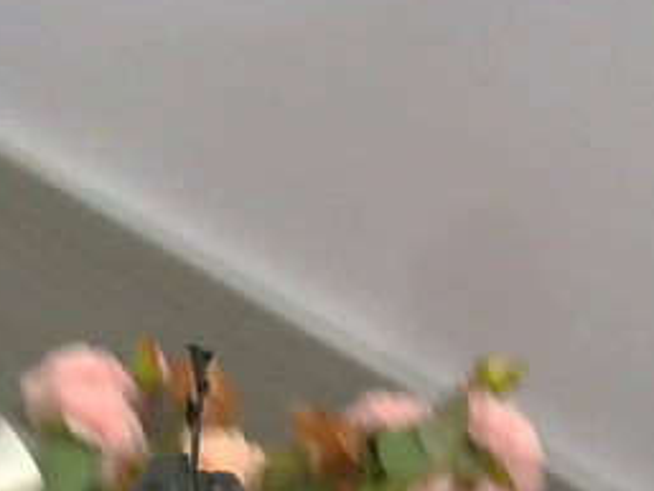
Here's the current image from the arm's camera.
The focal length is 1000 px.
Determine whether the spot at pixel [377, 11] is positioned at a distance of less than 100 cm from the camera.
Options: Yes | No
Yes

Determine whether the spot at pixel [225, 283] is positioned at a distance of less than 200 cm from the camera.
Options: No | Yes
Yes

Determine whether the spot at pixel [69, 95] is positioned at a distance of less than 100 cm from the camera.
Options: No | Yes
Yes

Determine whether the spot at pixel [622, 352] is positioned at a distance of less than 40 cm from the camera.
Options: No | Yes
No

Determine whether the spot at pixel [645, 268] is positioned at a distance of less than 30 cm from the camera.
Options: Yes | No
No

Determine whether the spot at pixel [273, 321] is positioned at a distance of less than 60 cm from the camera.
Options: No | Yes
No

